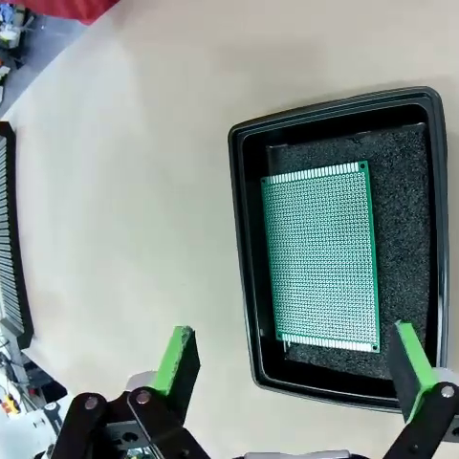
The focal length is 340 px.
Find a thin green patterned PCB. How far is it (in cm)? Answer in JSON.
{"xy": [316, 209], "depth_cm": 22.3}
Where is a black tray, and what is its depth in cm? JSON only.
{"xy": [396, 109], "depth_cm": 17.9}
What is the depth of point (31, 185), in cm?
50.3
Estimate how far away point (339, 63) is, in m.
0.217
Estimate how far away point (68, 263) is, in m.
0.445
